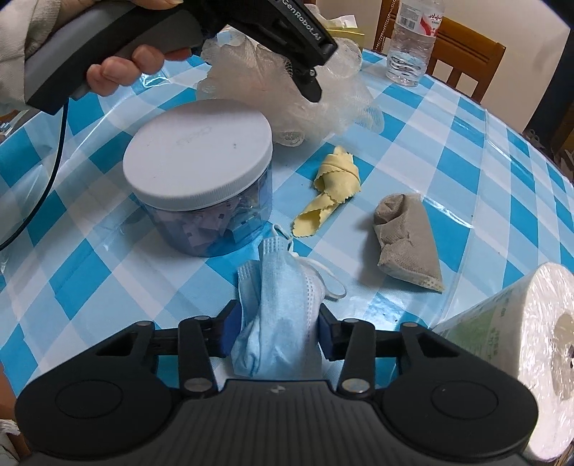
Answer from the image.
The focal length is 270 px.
How far into the scene is the rolled yellow cloth @ [333, 182], counting from the camera? In meters, please. Reply in plain English. I'd estimate 0.198 metres.
Identify whichever of the point at [395, 318] and the white lid @ [201, 176] lies farther from the camera. Reply in plain English. The point at [395, 318] is farther.
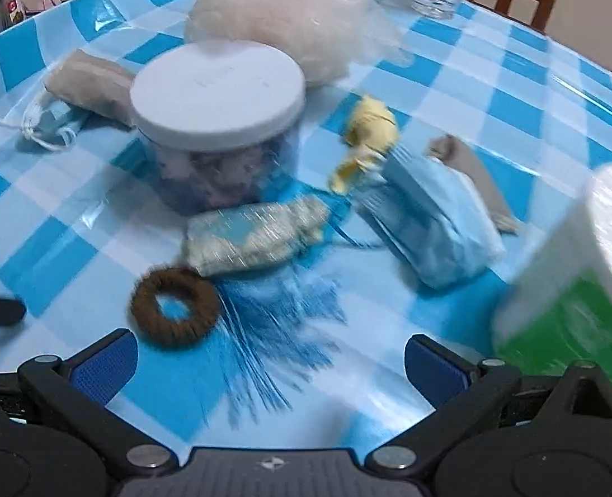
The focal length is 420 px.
How far into the scene is the folded blue mask @ [433, 222], counting from the camera? In meters, please. Reply in plain English. I'd estimate 0.213 metres.
Identify whichever of the white lid @ [217, 96] and the yellow cloth @ [366, 136] lies farther from the camera. Reply in plain English. The yellow cloth is farther.
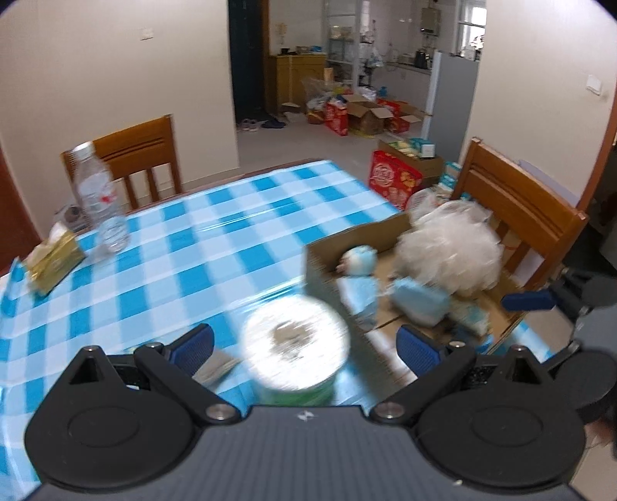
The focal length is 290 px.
How far into the scene is the point at [221, 35], counting from the camera? In meters, please. Reply in plain English. I'd estimate 1.439 metres.
Identify whichever of the white puff @ [449, 251] and the checked table @ [201, 239] lies farther from the camera. Reply in plain English. The checked table is farther.
